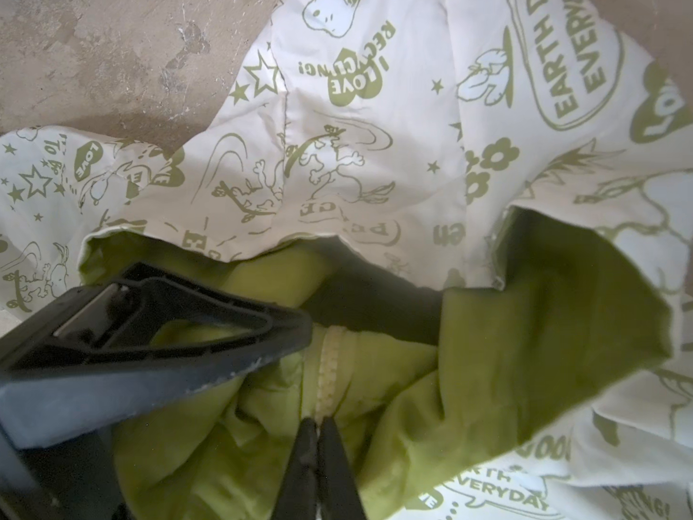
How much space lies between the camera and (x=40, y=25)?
11.00 inches

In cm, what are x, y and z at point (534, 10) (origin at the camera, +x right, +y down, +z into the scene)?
(8.0, -10.1, 14.6)

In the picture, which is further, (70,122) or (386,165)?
(70,122)

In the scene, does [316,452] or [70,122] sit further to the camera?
[70,122]

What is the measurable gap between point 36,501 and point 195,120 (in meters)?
0.250

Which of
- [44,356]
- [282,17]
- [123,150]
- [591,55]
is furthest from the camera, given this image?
[123,150]

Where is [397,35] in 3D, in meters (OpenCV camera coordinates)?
(0.025, -0.108, 0.166)

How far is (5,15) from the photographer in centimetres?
28.4

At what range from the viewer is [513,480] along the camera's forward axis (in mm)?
208

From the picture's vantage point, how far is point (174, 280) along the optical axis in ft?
0.397

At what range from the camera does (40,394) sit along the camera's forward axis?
0.239ft

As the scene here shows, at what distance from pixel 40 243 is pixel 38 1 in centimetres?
22.9

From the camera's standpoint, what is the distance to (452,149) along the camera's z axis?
0.169m

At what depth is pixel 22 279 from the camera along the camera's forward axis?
9.86 inches

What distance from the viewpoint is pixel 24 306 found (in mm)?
249

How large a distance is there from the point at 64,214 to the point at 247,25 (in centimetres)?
20.6

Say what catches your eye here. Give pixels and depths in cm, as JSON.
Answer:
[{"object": "zipper", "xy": [326, 365], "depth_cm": 11.4}]
